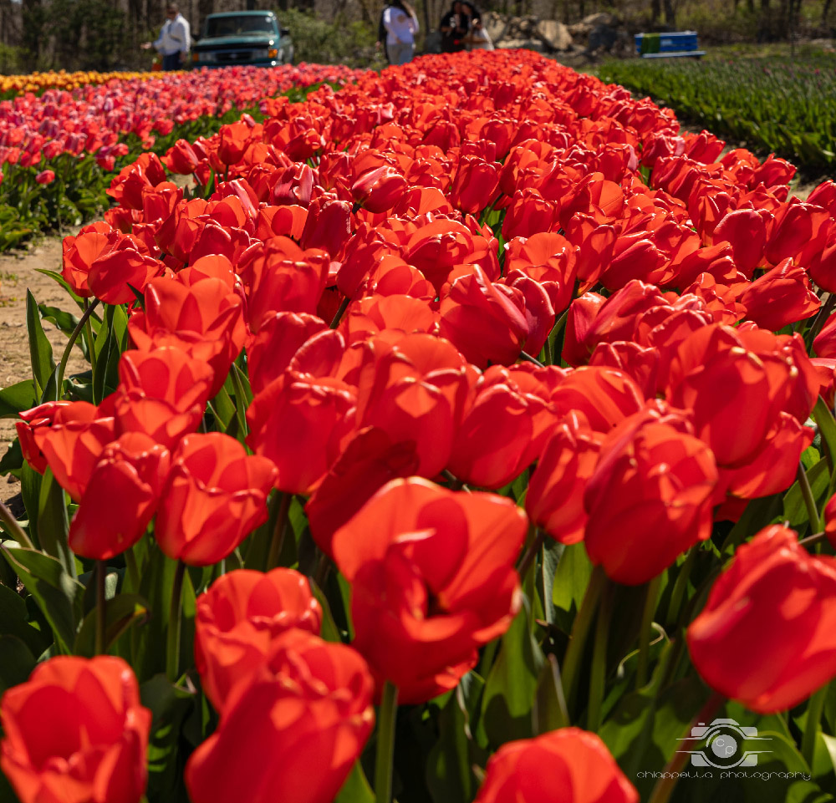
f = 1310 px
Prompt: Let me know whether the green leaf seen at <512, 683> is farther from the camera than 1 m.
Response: nope

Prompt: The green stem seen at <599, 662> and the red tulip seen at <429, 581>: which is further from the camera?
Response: the green stem

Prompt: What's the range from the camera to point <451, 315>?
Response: 0.840 m

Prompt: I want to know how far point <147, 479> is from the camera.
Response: 0.625 m

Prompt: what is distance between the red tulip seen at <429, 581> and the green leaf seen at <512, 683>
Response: 0.131 m

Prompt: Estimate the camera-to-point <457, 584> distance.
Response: 0.539 m

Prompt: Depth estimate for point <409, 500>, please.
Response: 0.536 m

